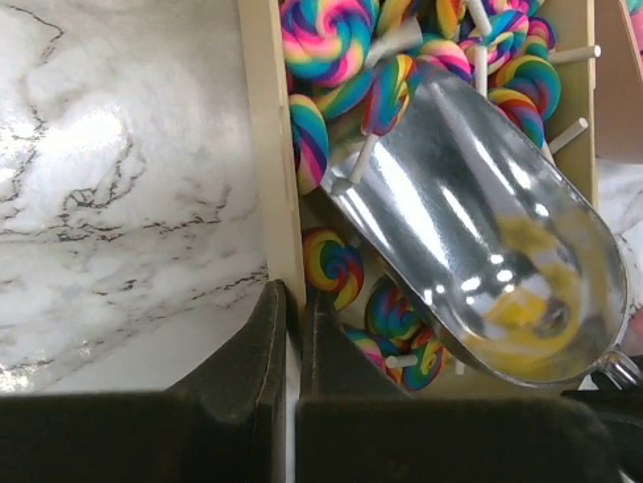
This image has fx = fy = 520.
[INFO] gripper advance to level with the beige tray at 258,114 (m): 0.037
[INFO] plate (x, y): not found
